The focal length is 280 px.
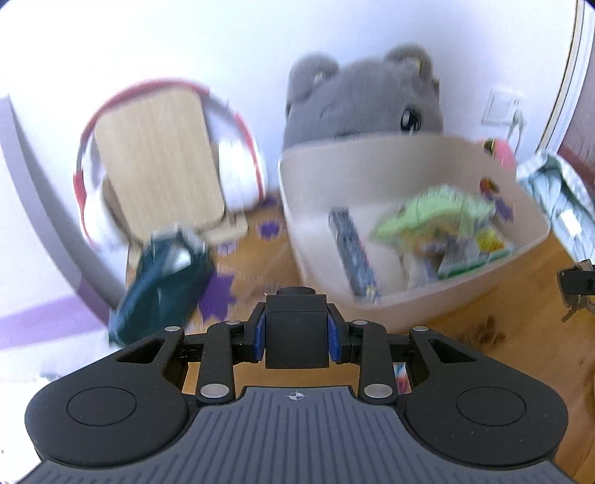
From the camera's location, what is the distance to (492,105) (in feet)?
1.409

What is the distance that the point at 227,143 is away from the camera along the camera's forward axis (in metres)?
0.302

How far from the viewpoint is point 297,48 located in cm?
28.5

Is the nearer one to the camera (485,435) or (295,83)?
(485,435)

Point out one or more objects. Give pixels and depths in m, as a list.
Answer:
- dark remote-like bar [351,253]: 0.335 m
- small black box [296,335]: 0.120 m
- beige plastic bin [427,298]: 0.196 m
- grey plush toy [364,100]: 0.311 m
- green packet [427,216]: 0.259 m
- wooden stand [160,159]: 0.285 m

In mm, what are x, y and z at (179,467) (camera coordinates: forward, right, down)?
(35, -22, 40)

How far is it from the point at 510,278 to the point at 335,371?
0.298m

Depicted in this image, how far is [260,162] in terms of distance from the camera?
0.312 meters

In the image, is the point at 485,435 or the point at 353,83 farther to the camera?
the point at 353,83

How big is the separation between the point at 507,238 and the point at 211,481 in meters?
0.402

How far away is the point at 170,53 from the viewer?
0.227 m

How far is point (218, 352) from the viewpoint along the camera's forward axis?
0.262 feet

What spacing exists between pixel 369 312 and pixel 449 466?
16.5cm

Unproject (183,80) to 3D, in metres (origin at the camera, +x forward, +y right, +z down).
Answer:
(0.245, -0.129, -0.187)

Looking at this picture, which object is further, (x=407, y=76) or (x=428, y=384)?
(x=407, y=76)

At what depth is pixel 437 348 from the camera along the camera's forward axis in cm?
8.4

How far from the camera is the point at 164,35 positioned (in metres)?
0.208

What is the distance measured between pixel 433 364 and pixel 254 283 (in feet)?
0.915
